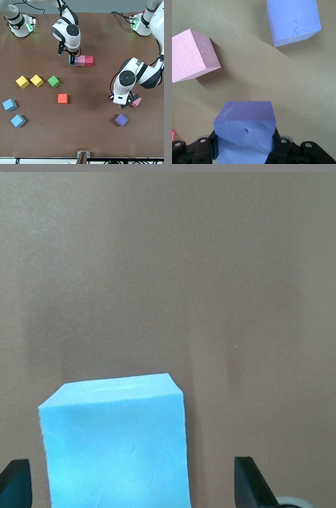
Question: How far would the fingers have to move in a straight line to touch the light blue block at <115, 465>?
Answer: 2.3 centimeters

